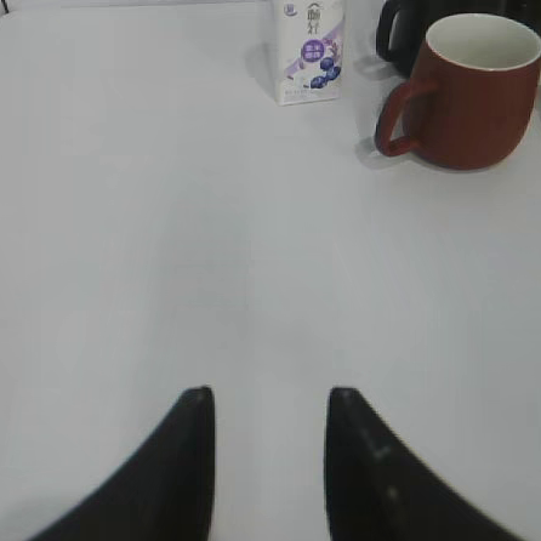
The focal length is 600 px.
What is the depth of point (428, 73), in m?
0.409
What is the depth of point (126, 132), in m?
0.491
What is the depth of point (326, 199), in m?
0.429
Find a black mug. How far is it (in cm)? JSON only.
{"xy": [391, 43], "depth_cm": 53.8}
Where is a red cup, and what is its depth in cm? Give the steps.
Pixel: (466, 103)
Edges: (410, 79), (533, 103)
Span in pixels = √((533 - 410)² + (103 - 79)²) = 125 px
Physical span ≈ 8.5 cm
Depth = focal length · physical span / span in pixels = 600 · 8.5 / 125 = 40.8 cm
